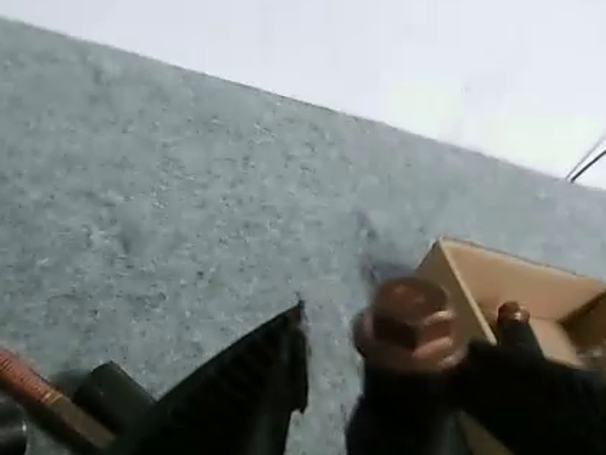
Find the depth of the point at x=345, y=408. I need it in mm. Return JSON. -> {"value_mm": 283}
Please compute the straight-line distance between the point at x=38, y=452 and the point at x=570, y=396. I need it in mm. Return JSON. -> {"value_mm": 174}
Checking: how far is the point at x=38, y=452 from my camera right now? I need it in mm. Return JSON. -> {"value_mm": 211}
